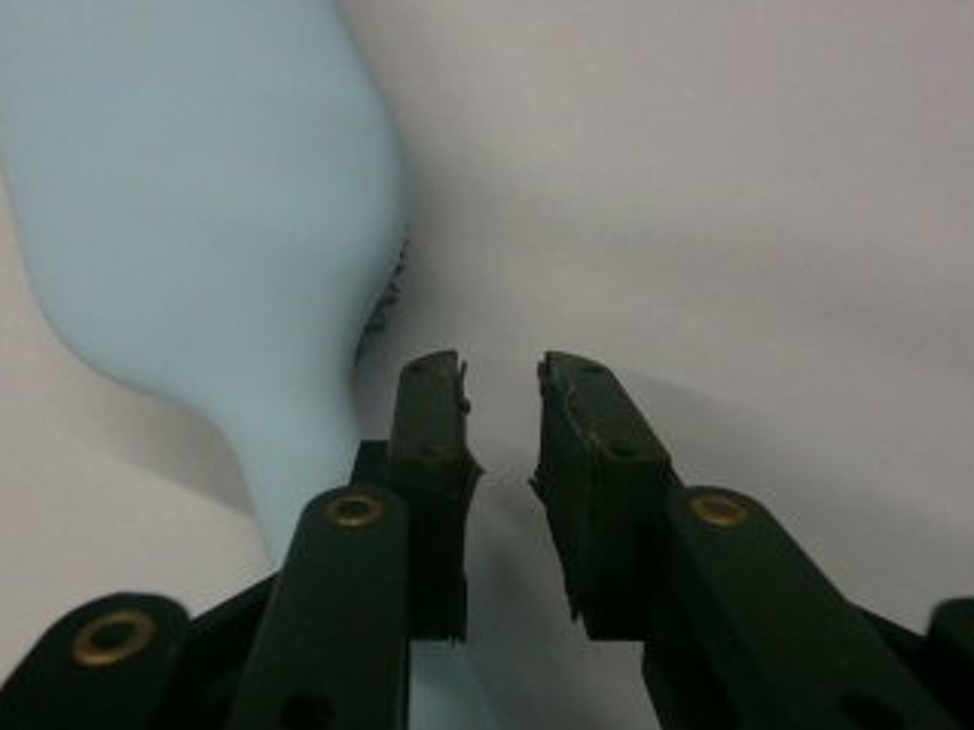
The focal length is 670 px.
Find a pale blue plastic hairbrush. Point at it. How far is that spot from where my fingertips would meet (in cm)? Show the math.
Where the fingertips would meet: pixel (497, 404), depth: about 11.2 cm
Pale blue plastic hairbrush: pixel (190, 120), depth: about 11.5 cm
Ahead = object depth - fingertip depth = 11.5 - 11.2 = 0.3 cm
Right of the fingertips: about -5.3 cm
Down from the fingertips: about -4.9 cm
Total distance = sqrt(ahead^2 + right^2 + down^2) = sqrt(0.3^2 + (-5.3)^2 + (-4.9)^2) = 7.2 cm
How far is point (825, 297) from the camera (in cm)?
12.6
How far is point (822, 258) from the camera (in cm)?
12.9
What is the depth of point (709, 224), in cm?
13.5
